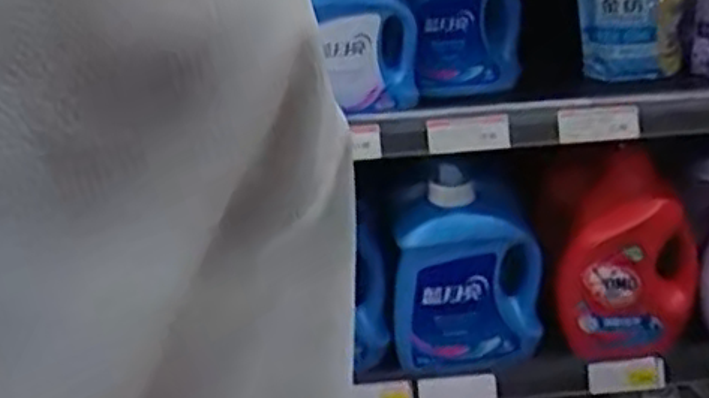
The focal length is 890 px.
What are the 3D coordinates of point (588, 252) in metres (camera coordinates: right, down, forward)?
(0.310, 0.070, 1.176)

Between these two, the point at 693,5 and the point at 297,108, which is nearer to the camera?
the point at 297,108

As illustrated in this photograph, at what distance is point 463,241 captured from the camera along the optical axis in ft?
3.736

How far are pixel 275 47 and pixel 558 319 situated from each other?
1028mm

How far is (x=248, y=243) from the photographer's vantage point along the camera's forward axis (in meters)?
0.274

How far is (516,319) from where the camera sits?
1.188m

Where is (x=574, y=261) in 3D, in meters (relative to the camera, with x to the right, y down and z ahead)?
(0.295, 0.083, 1.187)

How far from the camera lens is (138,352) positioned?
9.47 inches

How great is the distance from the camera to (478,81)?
3.588 ft

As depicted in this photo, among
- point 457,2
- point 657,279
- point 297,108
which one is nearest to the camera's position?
point 297,108

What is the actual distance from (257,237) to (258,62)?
6.1 centimetres

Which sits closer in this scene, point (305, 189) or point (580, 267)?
point (305, 189)

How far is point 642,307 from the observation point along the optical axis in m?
1.186

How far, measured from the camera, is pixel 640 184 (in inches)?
44.67

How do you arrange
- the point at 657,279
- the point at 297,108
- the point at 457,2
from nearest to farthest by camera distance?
the point at 297,108, the point at 457,2, the point at 657,279

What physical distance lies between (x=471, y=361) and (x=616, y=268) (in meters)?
0.227

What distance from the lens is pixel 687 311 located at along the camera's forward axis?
1.198 m

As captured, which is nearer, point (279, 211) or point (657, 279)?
point (279, 211)

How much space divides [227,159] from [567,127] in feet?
2.782

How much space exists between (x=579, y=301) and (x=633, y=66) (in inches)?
12.64

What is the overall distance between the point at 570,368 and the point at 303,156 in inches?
39.87

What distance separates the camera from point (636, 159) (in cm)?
113.2

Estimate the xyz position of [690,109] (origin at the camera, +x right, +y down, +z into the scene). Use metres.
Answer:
(0.438, -0.116, 1.146)
